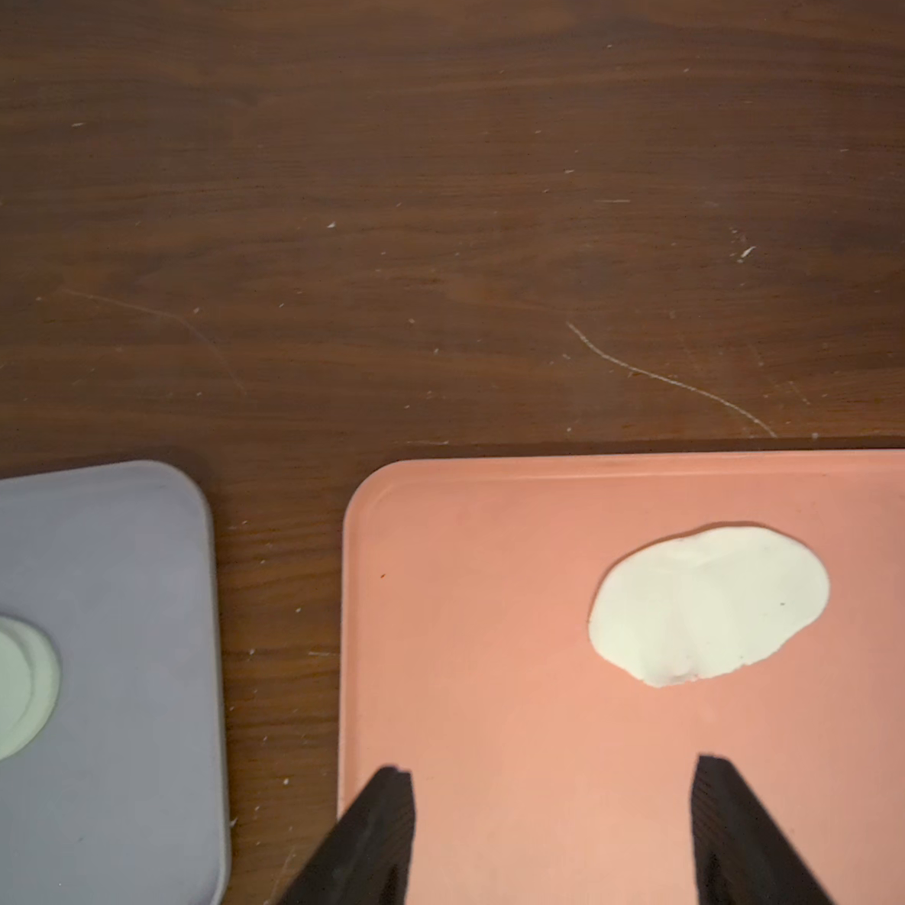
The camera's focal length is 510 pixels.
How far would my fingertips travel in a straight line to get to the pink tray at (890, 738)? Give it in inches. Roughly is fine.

11 in.

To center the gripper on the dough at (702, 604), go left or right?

Right.

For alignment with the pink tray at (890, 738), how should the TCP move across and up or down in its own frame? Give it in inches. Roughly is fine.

8 in to the right / 6 in down.

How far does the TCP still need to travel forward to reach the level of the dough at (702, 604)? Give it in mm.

158 mm.

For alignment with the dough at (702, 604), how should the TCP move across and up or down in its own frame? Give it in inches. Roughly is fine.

4 in to the right / 4 in down.

